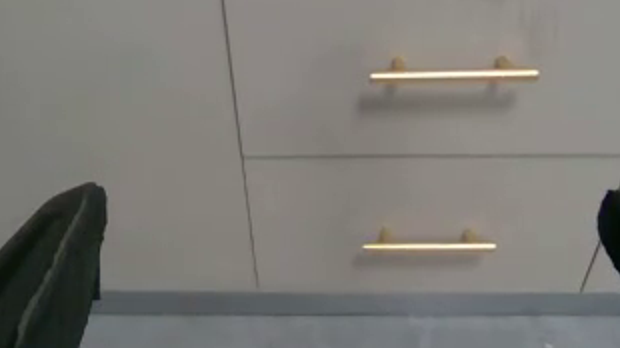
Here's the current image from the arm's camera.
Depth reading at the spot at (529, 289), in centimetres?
86.1
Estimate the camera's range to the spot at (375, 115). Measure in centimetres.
66.3
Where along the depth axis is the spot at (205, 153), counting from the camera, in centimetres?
70.0
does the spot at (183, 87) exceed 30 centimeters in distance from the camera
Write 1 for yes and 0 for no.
1
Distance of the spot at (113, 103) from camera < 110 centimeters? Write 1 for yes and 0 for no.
1
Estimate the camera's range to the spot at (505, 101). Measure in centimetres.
65.1
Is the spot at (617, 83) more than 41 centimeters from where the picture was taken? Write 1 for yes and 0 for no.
1
